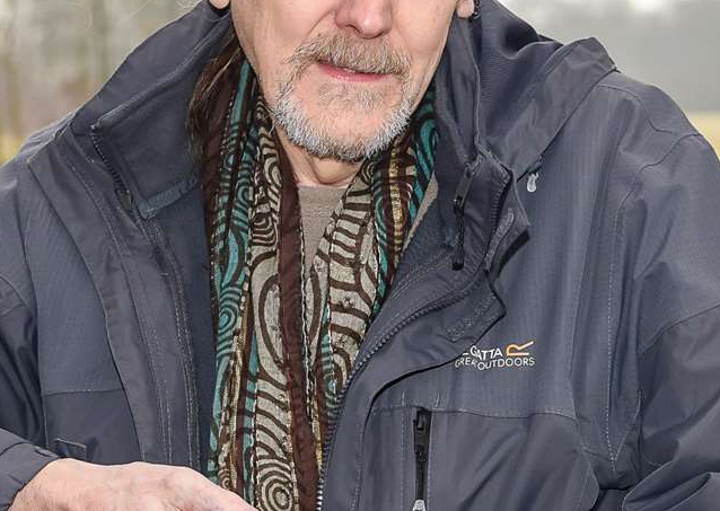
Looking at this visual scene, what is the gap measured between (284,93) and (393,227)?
218mm

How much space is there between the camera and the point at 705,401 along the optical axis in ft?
5.51

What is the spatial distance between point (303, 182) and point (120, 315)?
1.14 ft

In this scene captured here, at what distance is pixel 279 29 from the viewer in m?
2.07

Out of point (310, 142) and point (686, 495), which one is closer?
point (686, 495)

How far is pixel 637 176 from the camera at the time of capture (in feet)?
5.91

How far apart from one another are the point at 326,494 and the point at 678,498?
38 centimetres

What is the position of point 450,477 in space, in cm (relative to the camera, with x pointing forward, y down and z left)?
(179, 24, -10)

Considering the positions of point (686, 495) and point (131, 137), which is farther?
point (131, 137)

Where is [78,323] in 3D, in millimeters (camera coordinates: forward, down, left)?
(1995, 81, 338)

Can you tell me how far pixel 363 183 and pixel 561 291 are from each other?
1.24 feet

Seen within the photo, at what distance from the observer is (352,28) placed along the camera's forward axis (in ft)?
6.66

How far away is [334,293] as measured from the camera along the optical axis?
2.02 metres

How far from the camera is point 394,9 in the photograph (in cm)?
202

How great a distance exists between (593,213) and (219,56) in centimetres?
68

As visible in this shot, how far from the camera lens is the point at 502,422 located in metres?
1.80

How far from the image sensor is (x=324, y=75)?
2.05 m

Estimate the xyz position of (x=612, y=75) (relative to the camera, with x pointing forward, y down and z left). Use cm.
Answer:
(193, -21, -30)

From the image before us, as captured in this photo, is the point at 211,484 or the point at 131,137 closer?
the point at 211,484

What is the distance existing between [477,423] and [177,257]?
0.46 m

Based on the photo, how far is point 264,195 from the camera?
2.14 meters
